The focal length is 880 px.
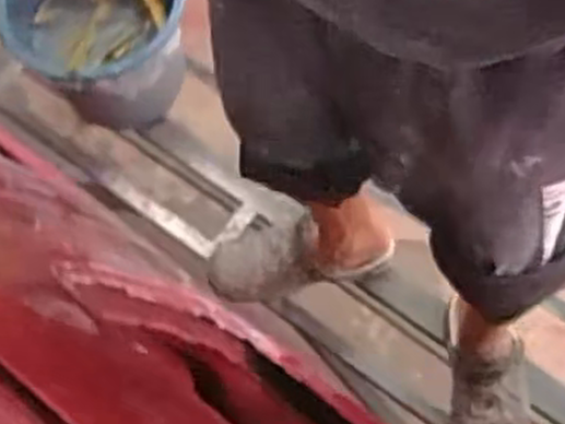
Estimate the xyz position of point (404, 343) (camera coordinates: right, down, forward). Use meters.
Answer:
(0.267, 0.288, 1.925)

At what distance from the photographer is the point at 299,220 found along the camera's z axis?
124.5 cm

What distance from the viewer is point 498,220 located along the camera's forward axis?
2.489 feet

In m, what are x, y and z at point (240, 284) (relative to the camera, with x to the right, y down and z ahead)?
(-0.060, 0.103, 1.246)

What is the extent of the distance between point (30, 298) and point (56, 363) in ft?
0.136

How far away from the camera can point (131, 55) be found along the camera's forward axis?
49.73 inches

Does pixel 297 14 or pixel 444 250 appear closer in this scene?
pixel 297 14

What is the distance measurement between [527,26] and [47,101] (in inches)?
69.99

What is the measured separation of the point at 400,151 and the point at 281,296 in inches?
21.22

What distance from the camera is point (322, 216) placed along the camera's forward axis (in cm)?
114.5

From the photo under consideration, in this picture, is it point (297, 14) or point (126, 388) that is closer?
point (126, 388)

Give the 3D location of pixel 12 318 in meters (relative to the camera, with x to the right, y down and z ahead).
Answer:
(-0.121, 0.048, 0.389)

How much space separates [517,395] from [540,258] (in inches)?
15.36

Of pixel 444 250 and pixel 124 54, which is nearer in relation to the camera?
pixel 444 250

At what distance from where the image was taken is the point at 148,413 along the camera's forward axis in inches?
14.72

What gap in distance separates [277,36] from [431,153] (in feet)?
0.526

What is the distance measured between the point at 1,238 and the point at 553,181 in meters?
0.447

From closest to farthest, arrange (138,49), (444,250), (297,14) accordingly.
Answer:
(297,14) < (444,250) < (138,49)

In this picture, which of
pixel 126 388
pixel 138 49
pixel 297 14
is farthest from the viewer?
pixel 138 49

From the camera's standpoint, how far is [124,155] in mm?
2132

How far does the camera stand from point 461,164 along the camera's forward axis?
72.0 centimetres

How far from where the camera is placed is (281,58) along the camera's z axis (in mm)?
751

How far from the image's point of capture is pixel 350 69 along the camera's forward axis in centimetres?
70.5
